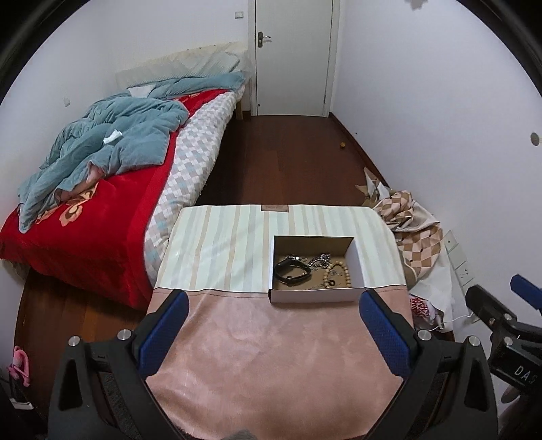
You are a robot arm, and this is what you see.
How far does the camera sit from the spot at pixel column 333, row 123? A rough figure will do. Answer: 211 centimetres
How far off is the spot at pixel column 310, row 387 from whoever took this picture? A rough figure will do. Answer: 29 centimetres
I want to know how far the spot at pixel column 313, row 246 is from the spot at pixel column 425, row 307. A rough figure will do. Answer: 60 centimetres
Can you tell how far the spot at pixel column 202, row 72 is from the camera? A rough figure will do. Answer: 157 centimetres
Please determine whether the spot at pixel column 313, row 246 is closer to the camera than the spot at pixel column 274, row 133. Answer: yes
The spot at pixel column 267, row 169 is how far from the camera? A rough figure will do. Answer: 146 centimetres
